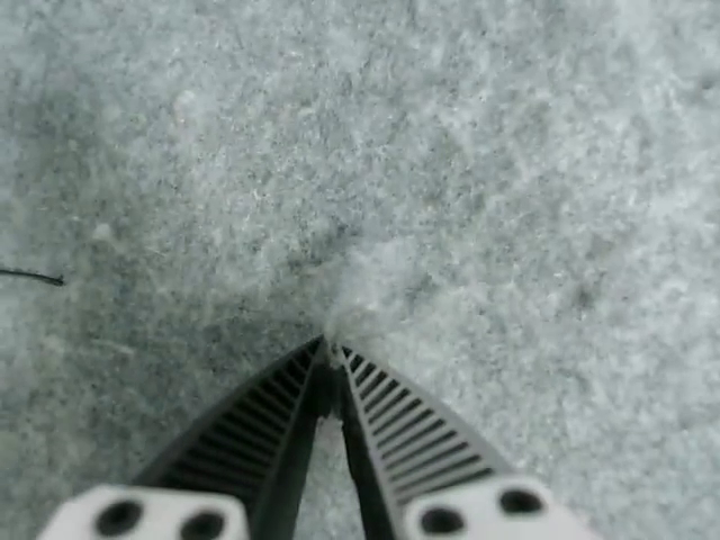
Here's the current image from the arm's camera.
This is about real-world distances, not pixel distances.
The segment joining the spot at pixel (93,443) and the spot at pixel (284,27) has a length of 5 in.
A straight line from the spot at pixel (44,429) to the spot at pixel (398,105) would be 5 in long.
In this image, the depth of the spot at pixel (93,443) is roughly 5 in.
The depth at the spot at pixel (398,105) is 5 in.
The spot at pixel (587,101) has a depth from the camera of 5 in.
